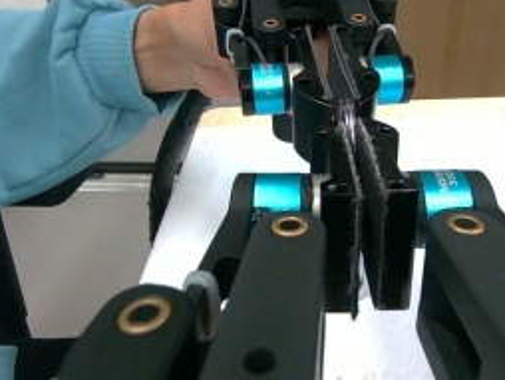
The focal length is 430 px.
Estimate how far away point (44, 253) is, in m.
1.317
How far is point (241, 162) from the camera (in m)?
0.454
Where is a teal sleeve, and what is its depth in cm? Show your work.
Pixel: (16, 100)
Opposite edges: (21, 11), (23, 198)
Apparent size = √((23 - 21)² + (198 - 11)²) = 187 px
Actual size ≈ 14.2 cm
Depth = focal length × actual size / apparent size = 430 × 14.2 / 187 = 32.7 cm
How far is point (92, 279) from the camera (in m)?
1.224
